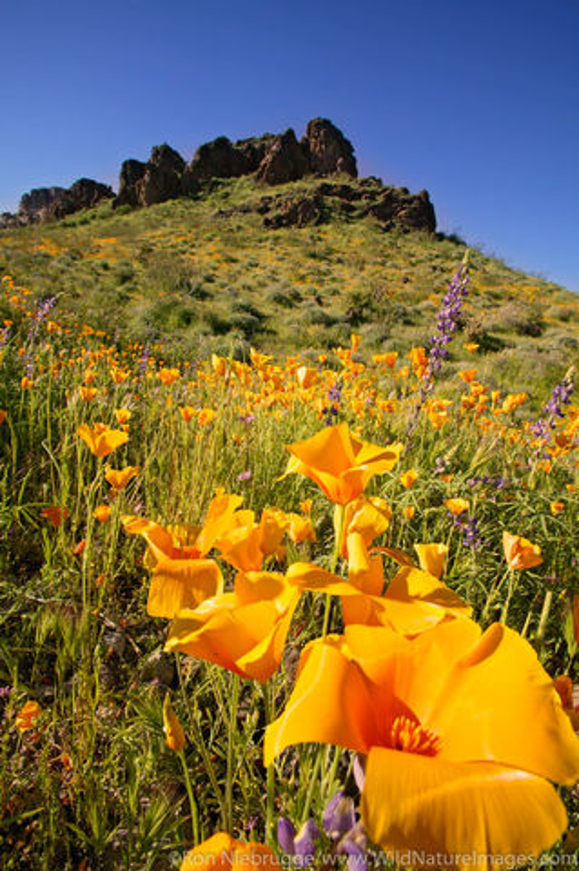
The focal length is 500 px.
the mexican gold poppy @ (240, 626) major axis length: 0.048 m
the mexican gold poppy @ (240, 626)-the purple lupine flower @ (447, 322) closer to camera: the mexican gold poppy
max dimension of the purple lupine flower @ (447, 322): 0.139 m
